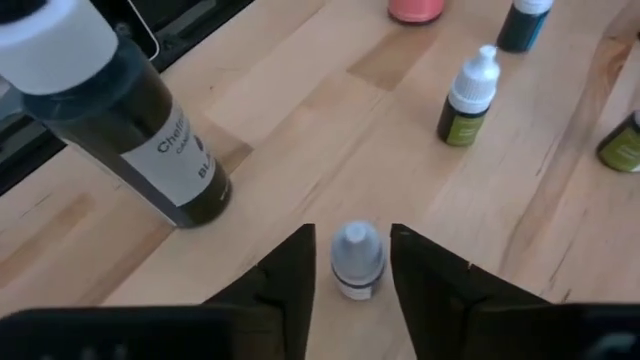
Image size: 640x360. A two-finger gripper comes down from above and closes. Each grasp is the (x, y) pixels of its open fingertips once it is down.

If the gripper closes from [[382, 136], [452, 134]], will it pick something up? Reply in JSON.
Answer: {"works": false, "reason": "finger_hits_object"}

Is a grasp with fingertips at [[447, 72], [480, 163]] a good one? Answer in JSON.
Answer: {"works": true}

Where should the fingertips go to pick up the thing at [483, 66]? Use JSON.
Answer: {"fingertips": [[410, 109], [520, 115]]}

